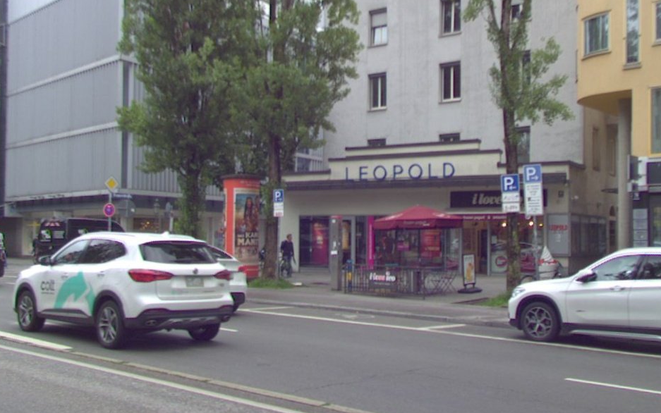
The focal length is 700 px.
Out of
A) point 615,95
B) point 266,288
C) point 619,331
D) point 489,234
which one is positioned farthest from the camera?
point 489,234

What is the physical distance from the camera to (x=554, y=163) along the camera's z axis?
28.7m

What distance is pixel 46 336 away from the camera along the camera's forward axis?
11.2m

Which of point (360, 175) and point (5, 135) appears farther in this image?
point (5, 135)

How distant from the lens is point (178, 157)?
89.9ft

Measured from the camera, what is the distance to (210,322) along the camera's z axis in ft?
30.4

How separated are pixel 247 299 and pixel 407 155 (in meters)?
22.7

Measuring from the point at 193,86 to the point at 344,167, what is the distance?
31.0 feet

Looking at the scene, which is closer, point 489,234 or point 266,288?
point 266,288

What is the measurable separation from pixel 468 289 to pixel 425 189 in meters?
8.49

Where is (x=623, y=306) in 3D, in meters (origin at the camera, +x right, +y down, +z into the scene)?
(4.52, 1.50, 10.94)

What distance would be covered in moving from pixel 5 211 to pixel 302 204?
30.3 meters

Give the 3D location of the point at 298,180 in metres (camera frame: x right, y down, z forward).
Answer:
(-1.58, -1.23, 34.37)

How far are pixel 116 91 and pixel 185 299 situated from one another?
118 feet

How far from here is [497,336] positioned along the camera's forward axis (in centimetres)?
1266

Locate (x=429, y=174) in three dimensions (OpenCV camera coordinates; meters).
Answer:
(4.36, -1.37, 31.27)

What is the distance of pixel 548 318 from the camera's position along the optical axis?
11835 mm

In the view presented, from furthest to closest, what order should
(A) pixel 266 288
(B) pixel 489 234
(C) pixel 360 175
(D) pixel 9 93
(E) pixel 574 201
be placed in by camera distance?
(D) pixel 9 93
(B) pixel 489 234
(C) pixel 360 175
(E) pixel 574 201
(A) pixel 266 288

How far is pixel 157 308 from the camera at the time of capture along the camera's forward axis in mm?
9133

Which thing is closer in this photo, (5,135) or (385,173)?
(385,173)

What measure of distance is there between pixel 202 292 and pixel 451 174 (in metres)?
22.8

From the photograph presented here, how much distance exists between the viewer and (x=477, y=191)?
3019 cm

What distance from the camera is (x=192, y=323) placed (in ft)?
29.6
